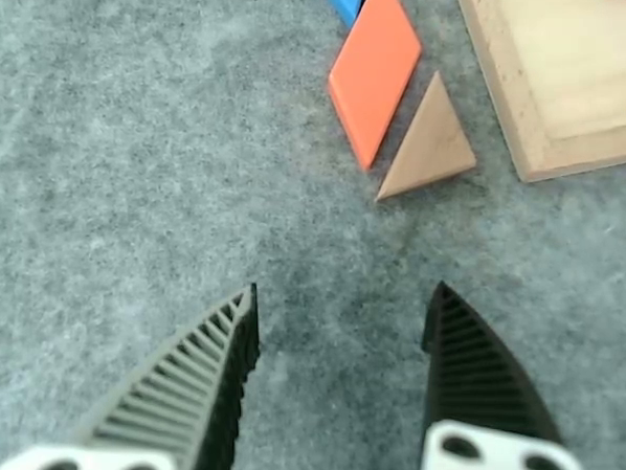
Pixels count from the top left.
Question: Report the depth value at the tan triangle located at (428, 147).
Answer: around 14.2 centimetres

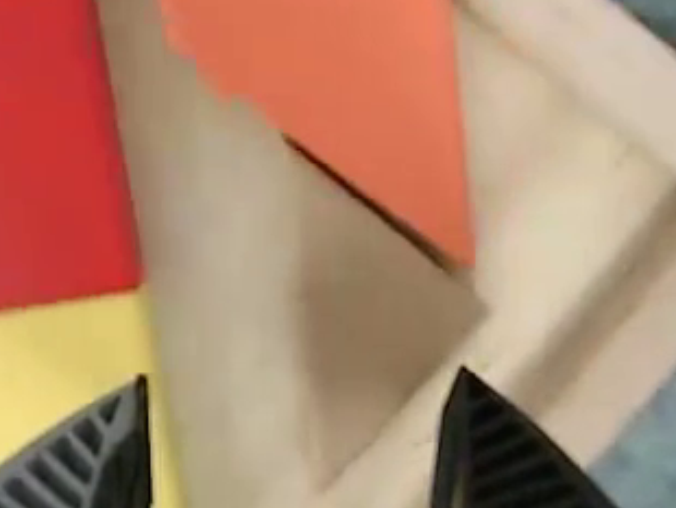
Question: Report the depth value at the orange parallelogram located at (297, 31).
Answer: around 12.2 centimetres

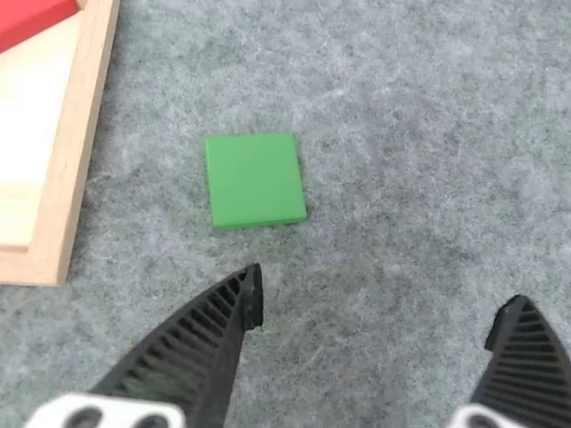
Question: Report the depth value at the tray located at (76, 160).
Answer: around 14.5 centimetres

